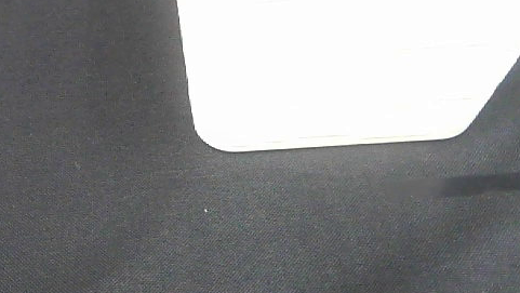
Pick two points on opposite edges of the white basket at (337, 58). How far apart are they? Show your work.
Actual size ≈ 21.1 cm
Edge pixels: (184, 57), (518, 57)
Size in pixels = 518 - 184 = 334 px
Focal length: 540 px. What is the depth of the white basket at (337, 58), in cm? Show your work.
Distance = focal length * actual size / size in pixels = 540 * 21.1 / 334 = 34.1 cm
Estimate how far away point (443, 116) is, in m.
0.398
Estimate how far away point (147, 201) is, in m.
0.405
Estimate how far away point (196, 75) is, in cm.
36.6
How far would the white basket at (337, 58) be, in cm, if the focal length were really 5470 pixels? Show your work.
Distance = focal length * actual size / size in pixels = 5470 * 21.1 / 334 = 345.6 cm
